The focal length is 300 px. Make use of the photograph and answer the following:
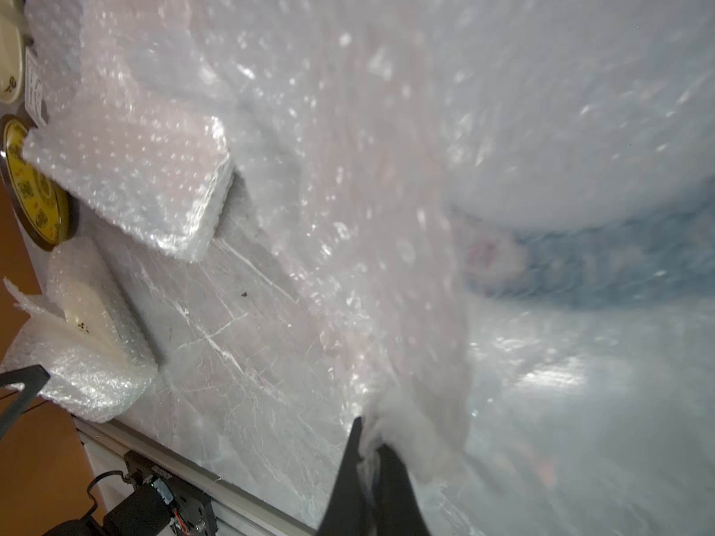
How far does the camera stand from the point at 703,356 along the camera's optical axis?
0.12m

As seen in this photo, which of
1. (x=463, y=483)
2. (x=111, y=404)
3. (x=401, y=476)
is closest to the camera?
(x=401, y=476)

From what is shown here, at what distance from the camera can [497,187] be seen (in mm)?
143

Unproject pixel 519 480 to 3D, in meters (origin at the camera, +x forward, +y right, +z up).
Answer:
(0.177, 0.098, -0.119)

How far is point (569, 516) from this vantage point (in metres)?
0.17

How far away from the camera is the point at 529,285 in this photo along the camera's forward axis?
0.15 metres

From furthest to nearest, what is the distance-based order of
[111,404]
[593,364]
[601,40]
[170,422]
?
[170,422] > [111,404] > [593,364] > [601,40]

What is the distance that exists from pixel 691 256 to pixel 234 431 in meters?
0.38

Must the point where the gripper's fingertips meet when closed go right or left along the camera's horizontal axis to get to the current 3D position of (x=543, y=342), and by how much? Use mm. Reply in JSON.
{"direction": "right", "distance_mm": 91}

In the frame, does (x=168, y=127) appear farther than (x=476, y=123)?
Yes

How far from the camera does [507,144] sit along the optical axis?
5.36 inches

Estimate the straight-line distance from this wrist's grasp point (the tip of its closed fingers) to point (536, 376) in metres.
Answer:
0.11

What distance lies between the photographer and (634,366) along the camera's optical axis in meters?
0.13

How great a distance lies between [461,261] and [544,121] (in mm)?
71

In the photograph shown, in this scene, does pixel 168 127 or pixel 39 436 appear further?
pixel 39 436

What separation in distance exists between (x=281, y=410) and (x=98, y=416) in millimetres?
256

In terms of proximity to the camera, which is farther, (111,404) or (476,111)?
(111,404)

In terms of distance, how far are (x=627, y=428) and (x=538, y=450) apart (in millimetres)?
45

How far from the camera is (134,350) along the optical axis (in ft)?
1.14

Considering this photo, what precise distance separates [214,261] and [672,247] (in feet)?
0.97

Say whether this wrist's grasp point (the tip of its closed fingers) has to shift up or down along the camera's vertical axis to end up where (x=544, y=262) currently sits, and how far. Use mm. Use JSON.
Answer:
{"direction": "up", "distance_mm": 51}

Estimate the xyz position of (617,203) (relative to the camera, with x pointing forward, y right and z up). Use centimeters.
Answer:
(12.2, 11.2, 2.6)

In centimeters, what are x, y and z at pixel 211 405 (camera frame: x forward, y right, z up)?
(33.6, -15.6, -13.8)

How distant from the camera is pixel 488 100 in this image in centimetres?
13.6

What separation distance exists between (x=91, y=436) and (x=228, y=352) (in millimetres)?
516

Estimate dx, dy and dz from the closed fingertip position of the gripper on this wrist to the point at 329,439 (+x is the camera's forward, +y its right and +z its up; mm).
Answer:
(158, -29, -84)

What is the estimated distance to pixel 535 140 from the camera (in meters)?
0.13
